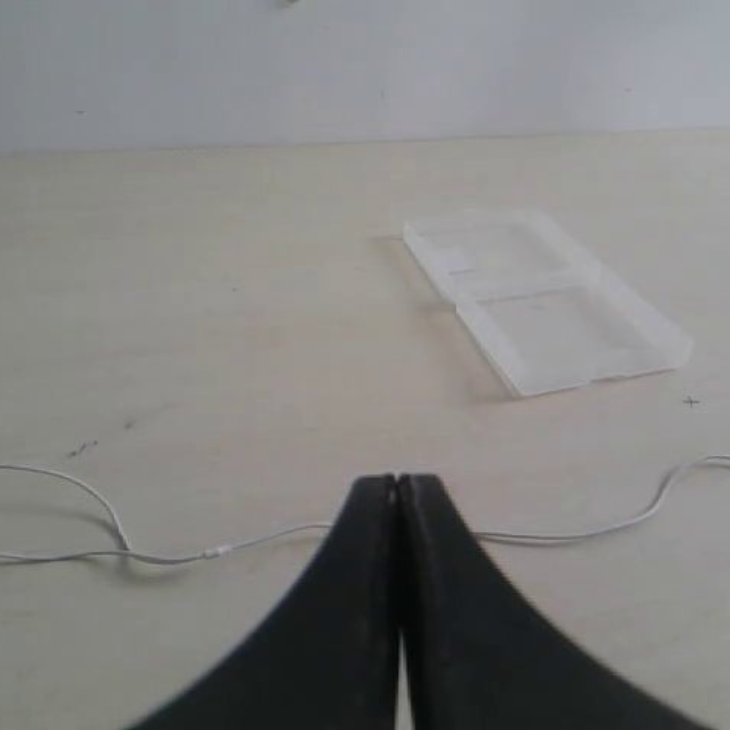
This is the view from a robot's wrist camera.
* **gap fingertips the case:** 0.384 meters
